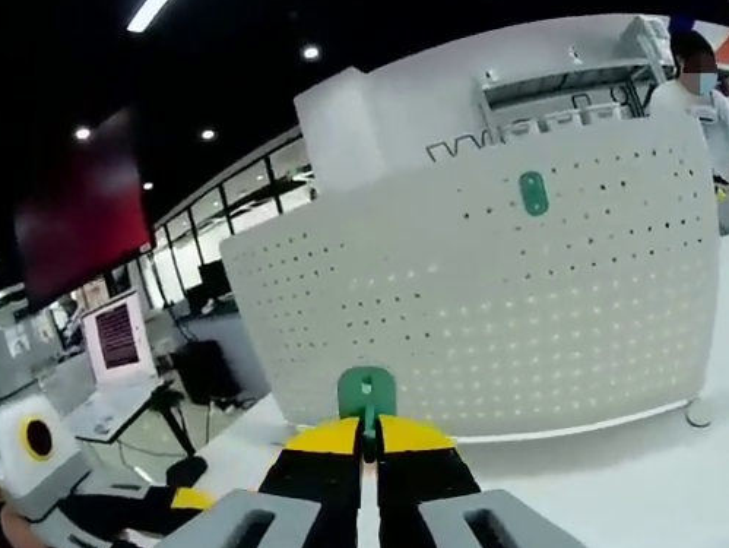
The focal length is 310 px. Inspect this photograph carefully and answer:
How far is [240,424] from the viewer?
583mm

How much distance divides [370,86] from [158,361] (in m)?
4.63

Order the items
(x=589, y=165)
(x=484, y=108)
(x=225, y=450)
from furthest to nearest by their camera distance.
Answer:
1. (x=484, y=108)
2. (x=225, y=450)
3. (x=589, y=165)

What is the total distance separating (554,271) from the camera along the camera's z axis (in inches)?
11.06

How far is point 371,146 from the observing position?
2535mm

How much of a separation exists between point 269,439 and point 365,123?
2592 millimetres

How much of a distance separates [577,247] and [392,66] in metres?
2.97

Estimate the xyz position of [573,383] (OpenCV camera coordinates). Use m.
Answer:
(0.254, 0.134, 0.297)

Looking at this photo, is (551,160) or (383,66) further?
(383,66)

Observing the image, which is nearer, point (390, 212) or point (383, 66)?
point (390, 212)

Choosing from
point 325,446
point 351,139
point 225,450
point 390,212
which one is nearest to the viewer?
point 325,446

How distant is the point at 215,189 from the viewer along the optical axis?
445.3 centimetres

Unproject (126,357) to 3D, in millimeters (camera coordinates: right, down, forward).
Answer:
(-638, 223, 624)

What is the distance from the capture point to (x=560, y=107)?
1938mm

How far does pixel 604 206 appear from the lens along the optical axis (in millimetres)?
239

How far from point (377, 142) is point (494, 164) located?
8.161 feet

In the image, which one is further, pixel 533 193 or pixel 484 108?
pixel 484 108

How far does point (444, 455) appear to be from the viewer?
0.251 ft

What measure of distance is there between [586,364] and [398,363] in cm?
24.4

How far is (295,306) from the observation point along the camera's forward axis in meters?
0.44

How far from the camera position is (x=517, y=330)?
31.5 centimetres

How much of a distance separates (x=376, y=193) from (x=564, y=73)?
2253 millimetres

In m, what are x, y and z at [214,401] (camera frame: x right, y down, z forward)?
(-1.307, 1.101, 2.292)
